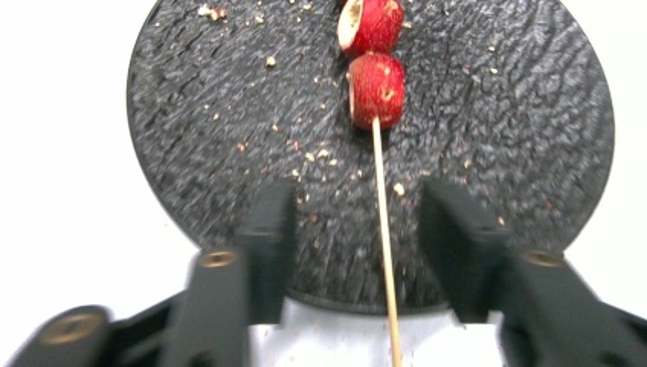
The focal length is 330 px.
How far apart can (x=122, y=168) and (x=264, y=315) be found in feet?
0.35

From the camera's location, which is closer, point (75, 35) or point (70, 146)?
point (70, 146)

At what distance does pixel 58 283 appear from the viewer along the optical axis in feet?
0.41

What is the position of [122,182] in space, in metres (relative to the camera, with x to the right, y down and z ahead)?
(-0.087, 0.000, 0.142)

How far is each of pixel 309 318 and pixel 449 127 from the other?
0.10 meters

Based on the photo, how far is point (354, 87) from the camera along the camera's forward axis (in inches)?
4.87

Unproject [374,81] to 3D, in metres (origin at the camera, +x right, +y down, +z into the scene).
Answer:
(0.018, -0.036, 0.117)

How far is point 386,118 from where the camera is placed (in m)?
0.12

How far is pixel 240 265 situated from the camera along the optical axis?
0.212 feet

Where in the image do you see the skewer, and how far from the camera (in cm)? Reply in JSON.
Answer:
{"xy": [377, 86], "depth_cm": 11.7}

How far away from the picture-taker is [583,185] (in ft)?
0.42

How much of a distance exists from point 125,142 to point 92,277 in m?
0.06

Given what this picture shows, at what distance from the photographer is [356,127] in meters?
0.15

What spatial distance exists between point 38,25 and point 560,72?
263 mm

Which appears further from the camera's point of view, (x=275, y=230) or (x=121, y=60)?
(x=121, y=60)

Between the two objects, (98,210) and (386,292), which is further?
(98,210)

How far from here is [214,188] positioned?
0.407 ft

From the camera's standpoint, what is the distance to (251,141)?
5.47 inches
